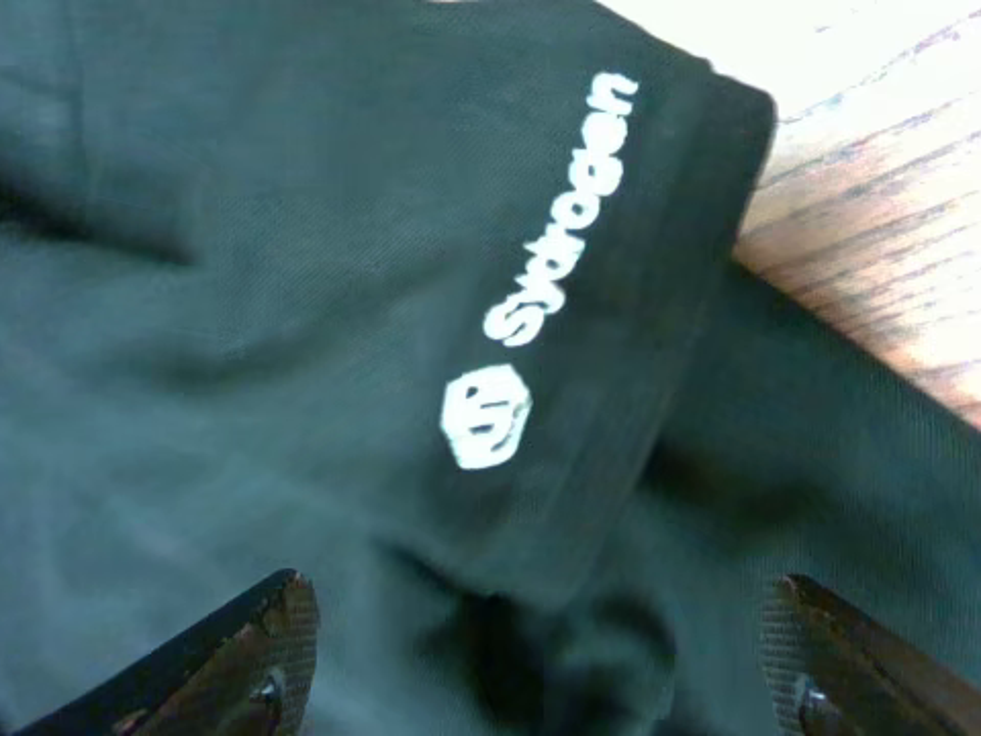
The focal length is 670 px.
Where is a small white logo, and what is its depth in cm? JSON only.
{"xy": [487, 397], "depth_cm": 14.5}
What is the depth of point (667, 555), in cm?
14.8
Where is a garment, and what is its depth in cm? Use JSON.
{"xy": [287, 223], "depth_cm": 15.0}
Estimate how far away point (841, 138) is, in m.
0.125
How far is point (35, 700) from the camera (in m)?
0.215
